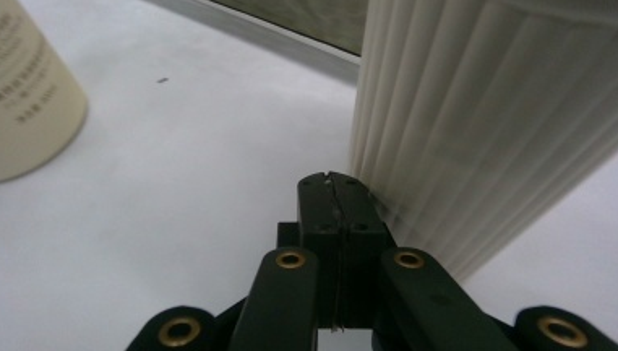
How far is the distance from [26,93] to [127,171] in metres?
0.05

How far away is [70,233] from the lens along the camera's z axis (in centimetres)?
15.0

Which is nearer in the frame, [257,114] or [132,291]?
[132,291]

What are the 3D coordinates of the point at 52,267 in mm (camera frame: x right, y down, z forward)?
(-107, 38, 141)

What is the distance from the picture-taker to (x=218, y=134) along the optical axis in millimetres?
180

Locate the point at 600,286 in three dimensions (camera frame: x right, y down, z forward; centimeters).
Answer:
(11.0, 4.2, 13.6)

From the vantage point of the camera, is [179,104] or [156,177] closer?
[156,177]

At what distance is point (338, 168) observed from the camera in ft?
0.55

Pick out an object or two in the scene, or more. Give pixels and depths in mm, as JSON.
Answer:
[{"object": "cream bottle", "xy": [12, 95], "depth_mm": 144}]

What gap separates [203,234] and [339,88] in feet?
0.35

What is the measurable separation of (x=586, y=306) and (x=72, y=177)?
0.22 metres

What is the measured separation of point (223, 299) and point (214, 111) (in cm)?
10.0

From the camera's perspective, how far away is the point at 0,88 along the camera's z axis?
0.14 meters

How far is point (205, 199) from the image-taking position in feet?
0.52

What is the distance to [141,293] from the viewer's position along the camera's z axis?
0.443 feet

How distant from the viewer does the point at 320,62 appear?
0.21 meters

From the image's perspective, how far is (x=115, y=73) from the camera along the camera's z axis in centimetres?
20.8
